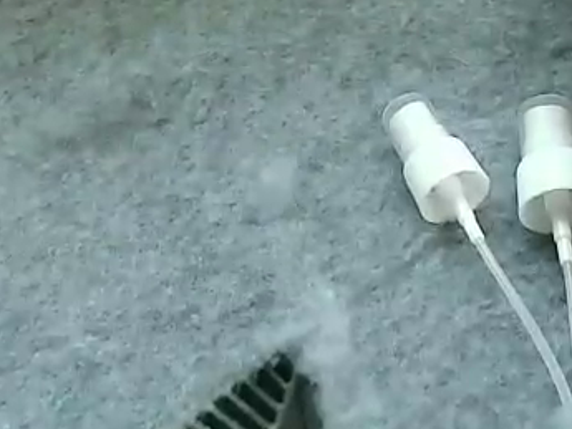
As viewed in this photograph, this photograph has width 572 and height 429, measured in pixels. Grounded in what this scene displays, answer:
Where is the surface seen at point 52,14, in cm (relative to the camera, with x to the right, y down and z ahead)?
(-10.1, -8.7, 34.3)

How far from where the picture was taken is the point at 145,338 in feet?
0.778

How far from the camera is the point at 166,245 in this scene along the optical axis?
255 millimetres

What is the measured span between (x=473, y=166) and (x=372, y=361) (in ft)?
0.214

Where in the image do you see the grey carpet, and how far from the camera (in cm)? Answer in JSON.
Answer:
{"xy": [82, 169], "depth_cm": 28.5}

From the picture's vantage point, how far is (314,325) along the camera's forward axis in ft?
0.735

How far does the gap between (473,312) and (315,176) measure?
0.074 meters

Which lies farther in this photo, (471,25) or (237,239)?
(471,25)

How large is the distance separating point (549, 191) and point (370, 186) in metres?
0.062

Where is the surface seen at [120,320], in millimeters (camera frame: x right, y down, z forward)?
(-52, 34, 244)

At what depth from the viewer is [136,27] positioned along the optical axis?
1.062 feet

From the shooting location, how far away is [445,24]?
11.04 inches

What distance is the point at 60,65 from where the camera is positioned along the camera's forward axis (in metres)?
0.322

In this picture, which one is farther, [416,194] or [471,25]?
[471,25]

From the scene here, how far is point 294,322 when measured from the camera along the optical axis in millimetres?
226

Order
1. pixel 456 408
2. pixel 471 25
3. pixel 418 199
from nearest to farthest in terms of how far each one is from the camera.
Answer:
pixel 456 408 < pixel 418 199 < pixel 471 25

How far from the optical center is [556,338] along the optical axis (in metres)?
0.202

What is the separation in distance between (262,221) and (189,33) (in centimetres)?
10.3
